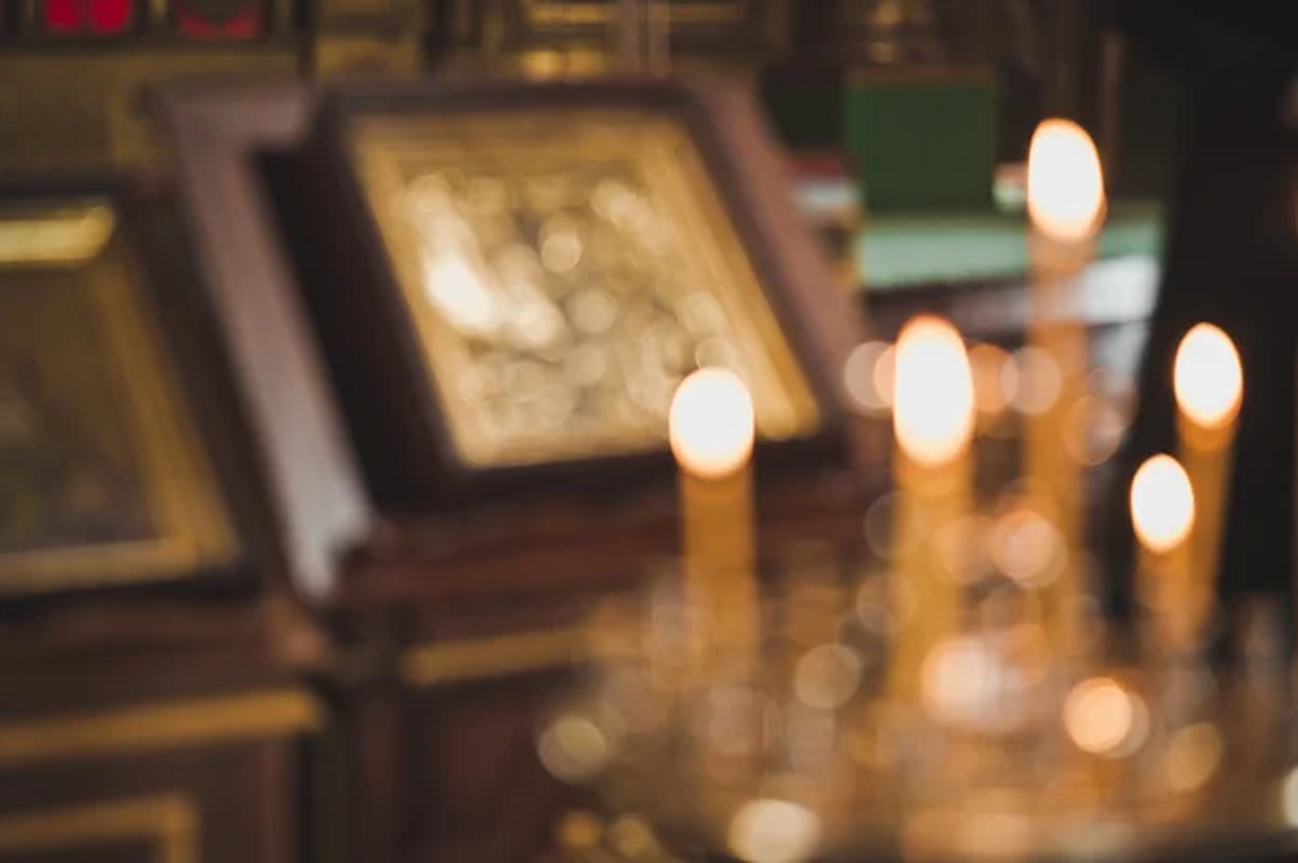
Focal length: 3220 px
Longest side of the ornate picture frame at pixel (561, 267) — how long? 0.44 meters
distance from camera to the gold icon frame at pixel (557, 154)? 2.56 meters
How far does the camera sit from the ornate picture frame at pixel (561, 267)? 2.52 meters
Give your best guess for how wide the gold icon frame at pixel (557, 154) is. 0.31 meters
